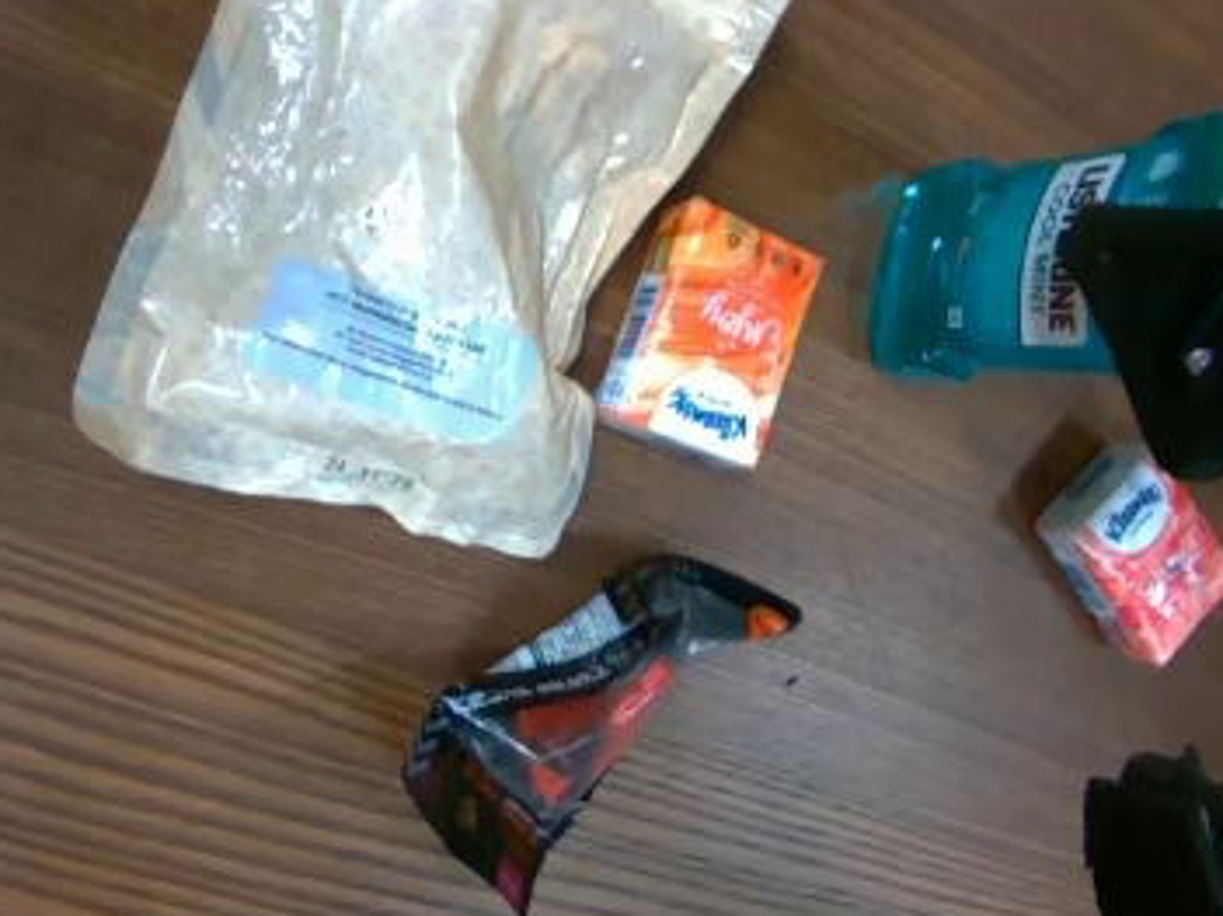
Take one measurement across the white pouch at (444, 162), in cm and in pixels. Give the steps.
True size ~ 13.4 cm
Edge pixels: (195, 71), (634, 231)
Apparent size = sqrt((634 - 195)**2 + (231 - 71)**2) = 467 px
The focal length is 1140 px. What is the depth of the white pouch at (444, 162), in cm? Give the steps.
Depth = focal length * true size / apparent size = 1140 * 13.4 / 467 = 32.7 cm
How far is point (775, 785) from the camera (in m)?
0.405
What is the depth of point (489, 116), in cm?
32.1
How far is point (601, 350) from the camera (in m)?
0.370
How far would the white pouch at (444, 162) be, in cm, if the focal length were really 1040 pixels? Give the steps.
Depth = focal length * true size / apparent size = 1040 * 13.4 / 467 = 29.8 cm
